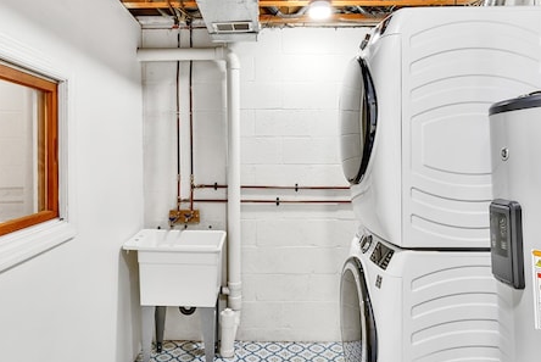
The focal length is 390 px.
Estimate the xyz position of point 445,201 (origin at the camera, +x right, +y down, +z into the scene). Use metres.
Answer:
(0.65, 0.07, 1.51)

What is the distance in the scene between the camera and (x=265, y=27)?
115 inches

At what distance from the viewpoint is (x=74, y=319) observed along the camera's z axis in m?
1.82

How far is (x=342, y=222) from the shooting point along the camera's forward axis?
306 centimetres

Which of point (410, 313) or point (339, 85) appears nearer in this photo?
point (410, 313)

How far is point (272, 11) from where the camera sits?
2.68 m

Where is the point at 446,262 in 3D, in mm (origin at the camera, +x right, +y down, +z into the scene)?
(665, 305, 1547)

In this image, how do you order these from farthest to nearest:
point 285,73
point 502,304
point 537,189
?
point 285,73 → point 502,304 → point 537,189

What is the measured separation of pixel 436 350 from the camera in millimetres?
1576

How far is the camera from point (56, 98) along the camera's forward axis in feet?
5.57

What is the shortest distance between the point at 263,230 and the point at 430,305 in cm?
163

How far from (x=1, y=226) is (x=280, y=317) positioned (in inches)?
87.7

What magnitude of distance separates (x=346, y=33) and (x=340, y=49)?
0.13m

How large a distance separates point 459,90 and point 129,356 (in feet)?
8.41

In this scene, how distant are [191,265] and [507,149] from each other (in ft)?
6.10

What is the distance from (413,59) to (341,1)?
4.08 ft

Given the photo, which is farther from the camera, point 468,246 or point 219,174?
point 219,174

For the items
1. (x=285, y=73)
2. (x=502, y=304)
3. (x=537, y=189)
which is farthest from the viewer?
(x=285, y=73)

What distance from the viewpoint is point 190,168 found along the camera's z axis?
3008 mm

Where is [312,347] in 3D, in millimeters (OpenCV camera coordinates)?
(308, 1251, 3058)

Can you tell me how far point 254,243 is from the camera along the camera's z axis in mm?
3055

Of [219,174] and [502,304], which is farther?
[219,174]

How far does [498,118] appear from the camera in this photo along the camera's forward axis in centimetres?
131
